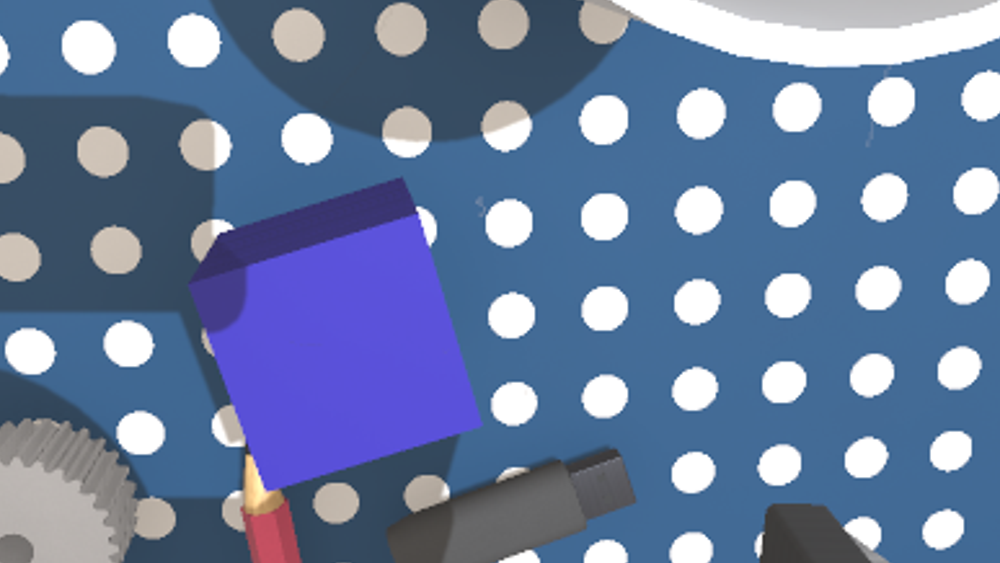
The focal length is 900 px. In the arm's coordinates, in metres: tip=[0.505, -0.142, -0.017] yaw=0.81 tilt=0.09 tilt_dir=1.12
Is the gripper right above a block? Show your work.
Block: at (334, 334)
Spot straight below the gripper: (329, 358)
Error right in the picture ~ 0.001 m
Error up in the picture ~ 0.005 m
Picture right, in the arm's axes = (cos(yaw), sin(yaw)) = (cos(0.81), sin(0.81)) = (0.689, 0.724)
Picture up, in the arm's axes = (-sin(yaw), cos(yaw)) = (-0.724, 0.689)
Move = error right * picture right + error up * picture up = 0.001 * (0.689, 0.724) + 0.005 * (-0.724, 0.689) = (-0.003, 0.004) m
New position = tip + move = (0.505, -0.142) + (-0.003, 0.004) = (0.502, -0.138) m
Length of the move = sqrt((-0.003)**2 + 0.004**2) = 0.005 m
Lined up (within 0.02 m)? 0.005 < 0.02, so yes
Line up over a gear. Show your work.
Gear: at (32, 499)
Spot straight below the gripper: (329, 358)
Error right in the picture ~ -0.057 m
Error up in the picture ~ -0.035 m
Picture right, in the arm's axes = (cos(yaw), sin(yaw)) = (cos(0.81), sin(0.81)) = (0.689, 0.724)
Picture up, in the arm's axes = (-sin(yaw), cos(yaw)) = (-0.724, 0.689)
Move = error right * picture right + error up * picture up = -0.057 * (0.689, 0.724) + (-0.035) * (-0.724, 0.689) = (-0.014, -0.065) m
New position = tip + move = (0.505, -0.142) + (-0.014, -0.065) = (0.491, -0.207) m
Length of the move = sqrt((-0.014)**2 + (-0.065)**2) = 0.066 m
Lined up to begin with (within 0.02 m)? 0.066 >= 0.02, so no
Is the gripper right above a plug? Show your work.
Plug: at (507, 517)
Spot straight below the gripper: (329, 358)
Error right in the picture ~ 0.036 m
Error up in the picture ~ -0.047 m
Picture right, in the arm's axes = (cos(yaw), sin(yaw)) = (cos(0.81), sin(0.81)) = (0.689, 0.724)
Picture up, in the arm's axes = (-sin(yaw), cos(yaw)) = (-0.724, 0.689)
Move = error right * picture right + error up * picture up = 0.036 * (0.689, 0.724) + (-0.047) * (-0.724, 0.689) = (0.059, -0.006) m
New position = tip + move = (0.505, -0.142) + (0.059, -0.006) = (0.564, -0.148) m
Length of the move = sqrt(0.059**2 + (-0.006)**2) = 0.059 m
Lined up (within 0.02 m)? 0.059 >= 0.02, so no
